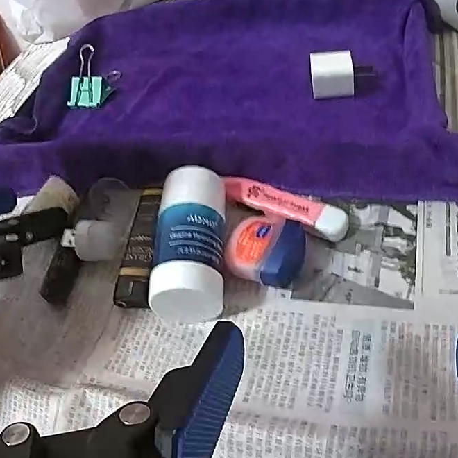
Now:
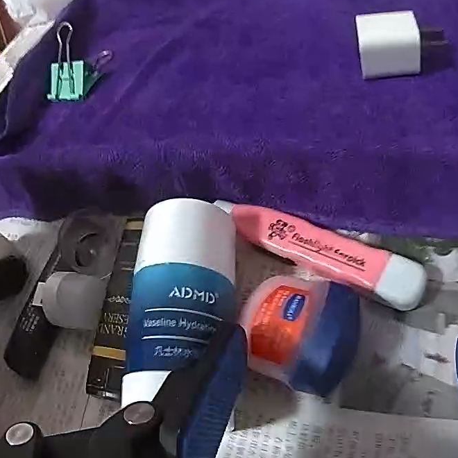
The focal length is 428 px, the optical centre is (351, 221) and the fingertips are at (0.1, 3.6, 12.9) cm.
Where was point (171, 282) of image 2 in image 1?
[187, 212]
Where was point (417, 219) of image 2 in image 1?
[345, 187]
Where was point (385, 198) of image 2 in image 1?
[324, 174]
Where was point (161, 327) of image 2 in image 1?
[181, 238]
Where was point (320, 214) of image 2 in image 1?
[281, 183]
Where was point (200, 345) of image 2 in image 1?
[207, 250]
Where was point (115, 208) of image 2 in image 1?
[131, 181]
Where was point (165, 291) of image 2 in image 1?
[183, 217]
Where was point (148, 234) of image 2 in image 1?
[169, 188]
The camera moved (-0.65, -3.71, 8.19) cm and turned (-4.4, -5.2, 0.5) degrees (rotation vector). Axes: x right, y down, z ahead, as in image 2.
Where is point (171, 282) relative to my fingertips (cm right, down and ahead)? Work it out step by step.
Match in image 1: (187, 212)
Lens distortion: noticeable, but triangulation still works here
Corrected for the turn = (187, 212) rotated by (4.4, 5.2, -0.5) degrees = (229, 181)
Disparity in y = 181 - 282 = -101 px
Pixels from centre = 181 - 221 = -40 px
Depth = (focal length * move down - pixels from centre * move ahead) / disparity = (428 * (-3.71) - (-40) * 8.19) / (-101) = (-1587.88 - (-327.6)) / (-101) = -1260.28 / (-101) = 12.5 cm
Right of the camera: about -5.7 cm
Down from the camera: about 1.9 cm
From the fingertips = (right, down, depth) - fingertips = (-5.7, 1.9, 12.5) - (0.1, 3.6, 12.9) = (-5.8, -1.7, -0.4) cm
Would closing now pinch that exact spot? no
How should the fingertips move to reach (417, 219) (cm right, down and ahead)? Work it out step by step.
Match in image 1: (345, 187)
Lens distortion: small
Corrected for the turn = (345, 187) rotated by (4.4, 5.2, -0.5) degrees = (384, 153)
Disparity in y = 153 - 219 = -66 px
Pixels from centre = 153 - 221 = -68 px
Depth = (focal length * move down - pixels from centre * move ahead) / disparity = (428 * (-3.71) - (-68) * 8.19) / (-66) = (-1587.88 - (-556.92)) / (-66) = -1030.96 / (-66) = 15.6 cm
Right of the camera = (x - centre x) * depth / focal length = (417 - 351) * 15.6 / 428 = 2.4 cm
Down from the camera = (y - centre y) * depth / focal length = (219 - 221) * 15.6 / 428 = -0.1 cm
From the fingertips = (right, down, depth) - fingertips = (2.4, -0.1, 15.6) - (0.1, 3.6, 12.9) = (2.3, -3.7, 2.7) cm
Would closing now pinch that exact spot? no
